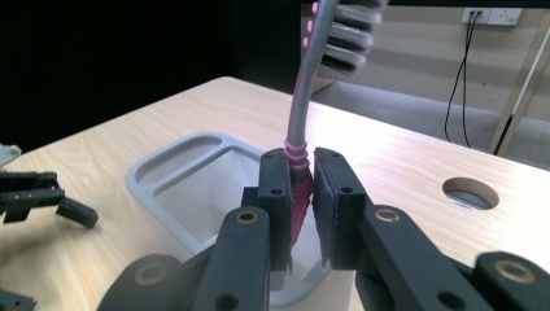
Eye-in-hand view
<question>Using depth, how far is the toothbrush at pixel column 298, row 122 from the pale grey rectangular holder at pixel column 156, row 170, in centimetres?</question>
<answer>About 14.8 centimeters</answer>
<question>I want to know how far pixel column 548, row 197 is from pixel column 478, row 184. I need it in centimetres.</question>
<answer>About 5.6 centimeters</answer>
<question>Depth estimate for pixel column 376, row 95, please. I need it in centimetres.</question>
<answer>About 207.5 centimeters</answer>
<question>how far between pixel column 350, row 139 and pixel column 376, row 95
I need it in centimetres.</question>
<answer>About 184.4 centimeters</answer>
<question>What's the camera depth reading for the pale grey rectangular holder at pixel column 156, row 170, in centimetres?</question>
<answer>About 20.5 centimeters</answer>
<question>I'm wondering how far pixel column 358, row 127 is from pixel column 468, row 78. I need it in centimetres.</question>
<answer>About 116.9 centimeters</answer>
